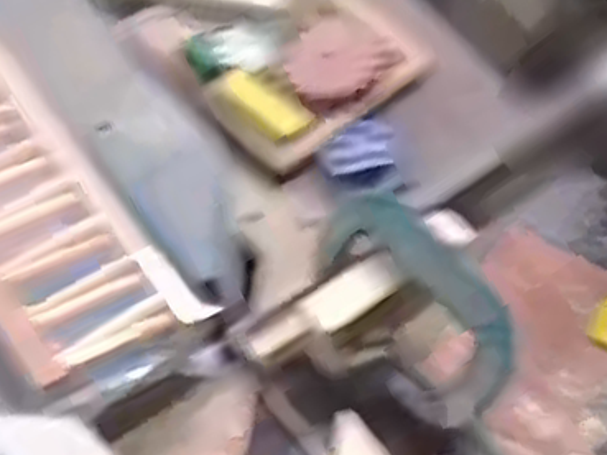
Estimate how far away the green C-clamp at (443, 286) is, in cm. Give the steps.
Opposite edges: (336, 202), (503, 388)
Physical size ≈ 16.6 cm
Size in the image = √((503 − 336)² + (388 − 202)²) = 250 px
Focal length ≈ 1100 px
Depth = focal length × physical size / size in the image = 1100 × 16.6 / 250 = 73.0 cm
